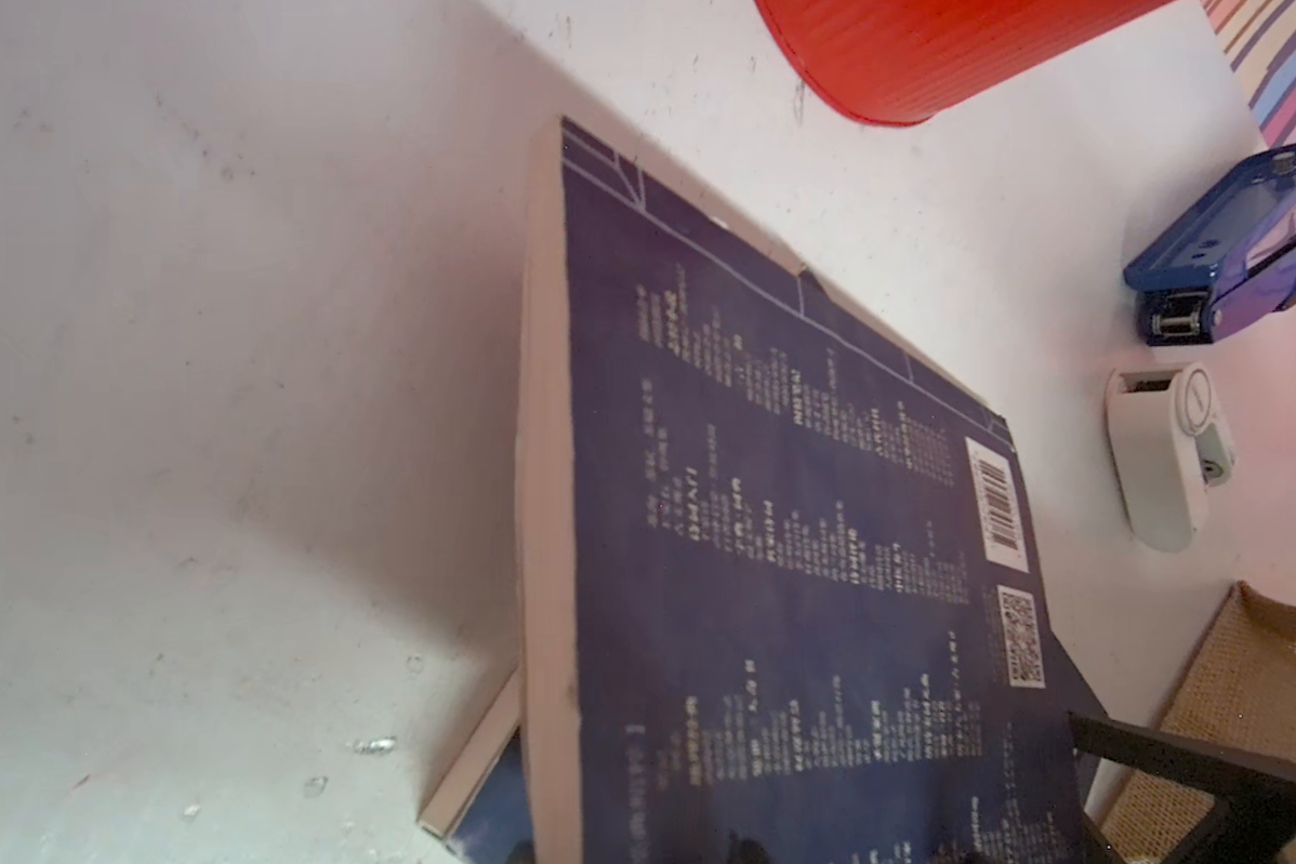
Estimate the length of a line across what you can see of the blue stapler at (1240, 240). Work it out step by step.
Actual span ≈ 6.0 cm
Edges: (1214, 186), (1274, 310)
Apparent span = √((1274 − 1214)² + (310 − 186)²) = 138 px
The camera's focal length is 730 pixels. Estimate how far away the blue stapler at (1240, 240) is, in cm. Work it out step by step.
Depth = focal length × actual span / apparent span = 730 × 6.0 / 138 = 31.7 cm
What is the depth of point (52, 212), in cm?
11.1
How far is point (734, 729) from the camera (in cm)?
10.5
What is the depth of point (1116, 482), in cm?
29.5
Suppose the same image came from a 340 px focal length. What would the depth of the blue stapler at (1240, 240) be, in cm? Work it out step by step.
Depth = focal length × actual span / apparent span = 340 × 6.0 / 138 = 14.8 cm
